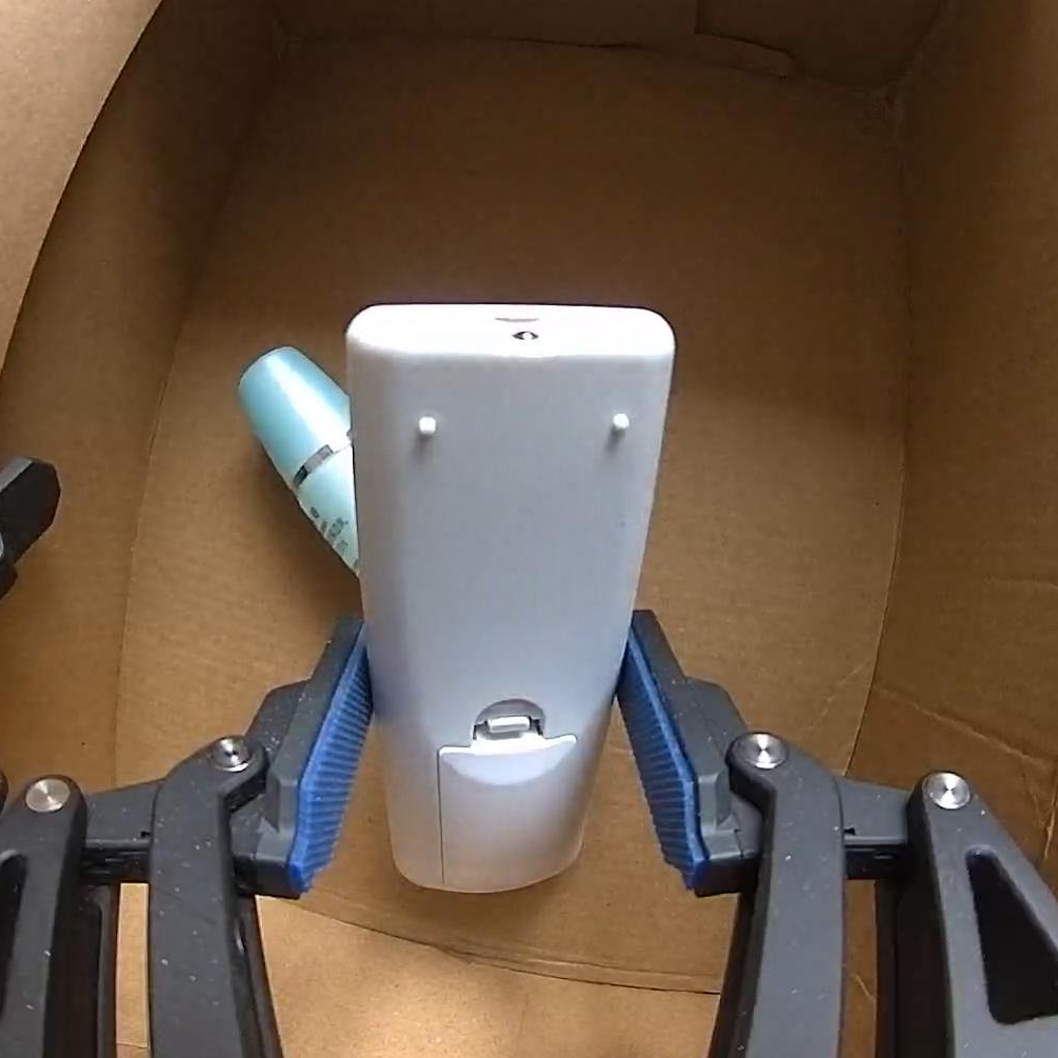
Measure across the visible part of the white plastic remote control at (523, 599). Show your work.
Real size ≈ 4.3 cm
Edge pixels: (362, 599), (635, 599)
Apparent size = 635 - 362 = 273 px
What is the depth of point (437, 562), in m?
0.090
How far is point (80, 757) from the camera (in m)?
0.149
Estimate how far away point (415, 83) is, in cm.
17.5
